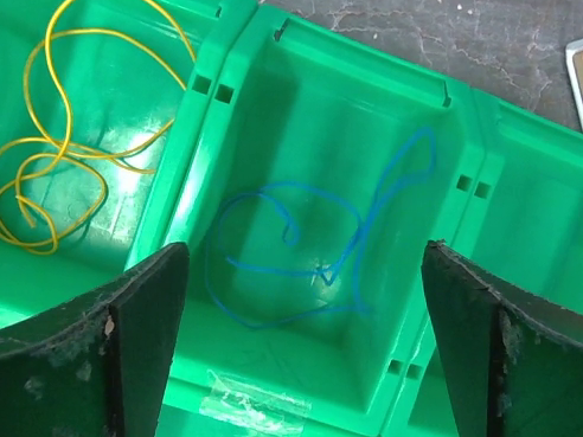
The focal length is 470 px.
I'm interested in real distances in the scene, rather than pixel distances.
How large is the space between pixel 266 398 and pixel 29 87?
20.0 centimetres

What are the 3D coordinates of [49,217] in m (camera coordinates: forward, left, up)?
(0.253, 0.130, 0.001)

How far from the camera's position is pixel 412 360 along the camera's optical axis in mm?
210

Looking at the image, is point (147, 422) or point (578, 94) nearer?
point (147, 422)

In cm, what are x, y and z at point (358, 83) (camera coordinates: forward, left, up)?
(23.6, -3.5, 7.0)

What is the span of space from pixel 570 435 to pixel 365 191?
21.4 cm

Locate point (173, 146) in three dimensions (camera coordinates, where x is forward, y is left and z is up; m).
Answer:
(0.192, 0.048, 0.030)

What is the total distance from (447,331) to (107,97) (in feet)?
0.729

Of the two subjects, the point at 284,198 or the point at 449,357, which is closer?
the point at 449,357

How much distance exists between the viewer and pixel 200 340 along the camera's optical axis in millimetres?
226

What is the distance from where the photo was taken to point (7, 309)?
0.196 metres

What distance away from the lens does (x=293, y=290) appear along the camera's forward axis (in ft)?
0.925

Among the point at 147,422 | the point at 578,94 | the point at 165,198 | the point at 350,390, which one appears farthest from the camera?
the point at 578,94

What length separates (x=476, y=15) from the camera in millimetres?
272

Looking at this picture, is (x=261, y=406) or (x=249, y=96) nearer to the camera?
(x=261, y=406)

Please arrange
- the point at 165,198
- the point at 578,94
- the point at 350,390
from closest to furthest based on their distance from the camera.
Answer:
the point at 165,198 → the point at 350,390 → the point at 578,94

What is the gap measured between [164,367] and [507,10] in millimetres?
278

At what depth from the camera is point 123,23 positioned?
256mm

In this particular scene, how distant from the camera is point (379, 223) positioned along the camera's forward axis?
0.896ft

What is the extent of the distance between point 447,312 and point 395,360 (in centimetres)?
9.5

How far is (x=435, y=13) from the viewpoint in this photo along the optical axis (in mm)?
270

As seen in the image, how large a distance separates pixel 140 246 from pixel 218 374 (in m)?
0.065

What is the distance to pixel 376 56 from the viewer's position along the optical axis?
0.236 metres
